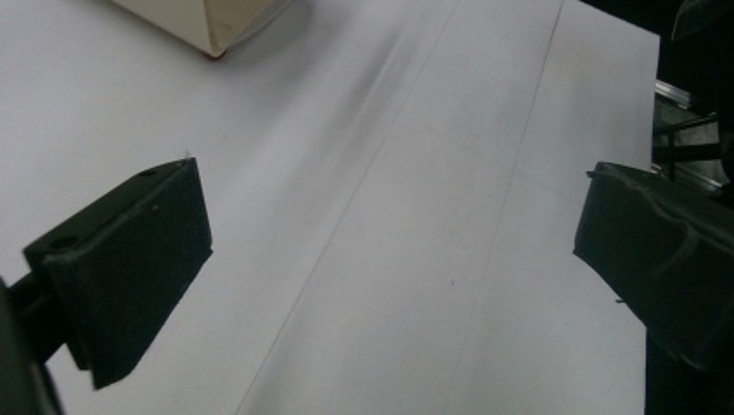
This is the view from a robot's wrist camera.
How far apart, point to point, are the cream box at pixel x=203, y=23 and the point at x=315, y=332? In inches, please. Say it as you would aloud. seven inches
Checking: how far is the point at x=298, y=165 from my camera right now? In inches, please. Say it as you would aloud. nine inches
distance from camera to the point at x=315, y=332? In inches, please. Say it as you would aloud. eight inches
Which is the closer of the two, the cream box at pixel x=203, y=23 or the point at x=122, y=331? the point at x=122, y=331
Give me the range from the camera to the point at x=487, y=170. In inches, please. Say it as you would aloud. ten inches
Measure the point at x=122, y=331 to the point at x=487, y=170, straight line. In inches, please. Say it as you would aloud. ten inches
